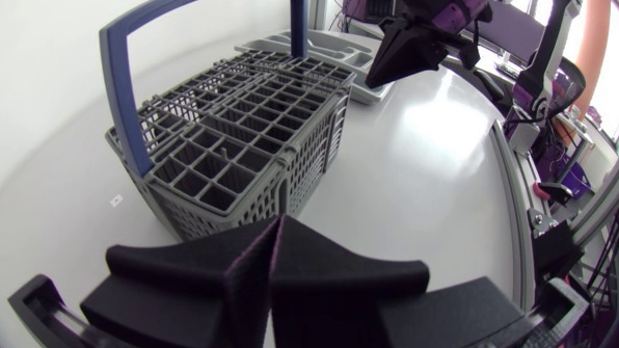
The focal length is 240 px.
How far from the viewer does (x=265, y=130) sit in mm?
151

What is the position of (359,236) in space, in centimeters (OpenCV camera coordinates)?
(5.3, 6.6, 24.0)

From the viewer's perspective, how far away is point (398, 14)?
0.988 meters

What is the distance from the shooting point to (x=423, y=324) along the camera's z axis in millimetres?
33

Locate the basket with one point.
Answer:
[236,134]

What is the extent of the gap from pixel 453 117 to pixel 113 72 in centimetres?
56.1

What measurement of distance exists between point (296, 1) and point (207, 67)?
42.2 cm

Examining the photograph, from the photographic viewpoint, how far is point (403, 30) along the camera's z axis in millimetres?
203

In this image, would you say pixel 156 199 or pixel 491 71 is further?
pixel 491 71

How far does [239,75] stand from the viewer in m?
0.207

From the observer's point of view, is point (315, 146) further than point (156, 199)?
Yes

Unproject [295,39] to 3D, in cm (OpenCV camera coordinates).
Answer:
(-1.5, -14.9, 23.3)

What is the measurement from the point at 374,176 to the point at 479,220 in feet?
0.552

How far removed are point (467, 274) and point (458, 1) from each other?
0.304m

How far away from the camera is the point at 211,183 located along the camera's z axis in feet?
0.375

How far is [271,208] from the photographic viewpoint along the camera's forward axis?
0.504 ft

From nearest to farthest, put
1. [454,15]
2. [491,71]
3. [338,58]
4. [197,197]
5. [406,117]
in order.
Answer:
[197,197] < [454,15] < [406,117] < [338,58] < [491,71]

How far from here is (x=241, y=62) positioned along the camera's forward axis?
22.3 cm
